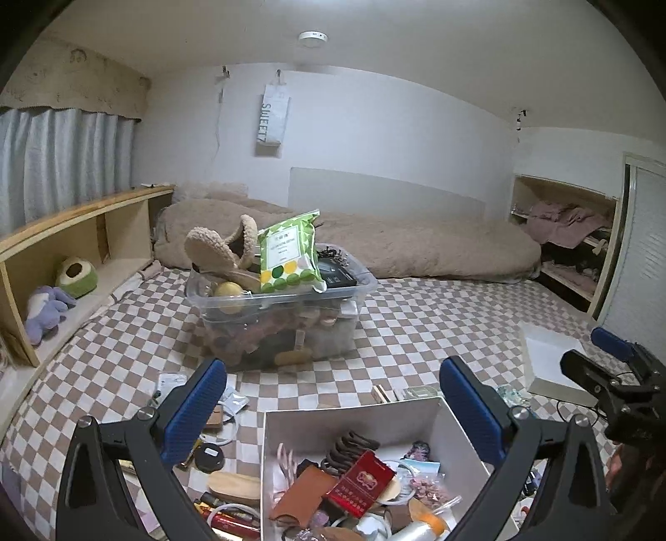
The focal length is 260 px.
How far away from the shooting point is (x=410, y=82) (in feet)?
3.25

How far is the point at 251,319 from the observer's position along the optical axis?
1.540 ft

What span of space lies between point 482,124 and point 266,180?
51.85 inches

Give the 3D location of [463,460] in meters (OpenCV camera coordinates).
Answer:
(0.183, 0.241, 0.258)

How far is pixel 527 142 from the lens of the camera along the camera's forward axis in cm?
107.7

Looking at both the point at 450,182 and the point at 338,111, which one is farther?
the point at 450,182

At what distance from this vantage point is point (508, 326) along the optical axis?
757mm

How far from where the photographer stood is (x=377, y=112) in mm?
1059

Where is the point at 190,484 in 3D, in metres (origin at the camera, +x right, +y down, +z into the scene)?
(-0.209, 0.295, 0.249)

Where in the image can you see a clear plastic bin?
(283, 308)

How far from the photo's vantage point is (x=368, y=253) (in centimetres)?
103.0

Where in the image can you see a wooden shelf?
[75, 250]

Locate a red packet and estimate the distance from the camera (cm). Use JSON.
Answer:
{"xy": [360, 483], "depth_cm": 25.0}

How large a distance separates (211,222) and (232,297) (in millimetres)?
622

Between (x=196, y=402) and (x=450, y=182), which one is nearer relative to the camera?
(x=196, y=402)

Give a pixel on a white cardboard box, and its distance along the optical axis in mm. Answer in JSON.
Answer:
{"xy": [354, 420], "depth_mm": 328}

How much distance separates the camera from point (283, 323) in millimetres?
502

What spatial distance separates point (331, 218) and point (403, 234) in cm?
32.6

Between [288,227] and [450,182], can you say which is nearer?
[288,227]

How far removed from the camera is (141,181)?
1.01m

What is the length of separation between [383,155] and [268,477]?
1.33 m
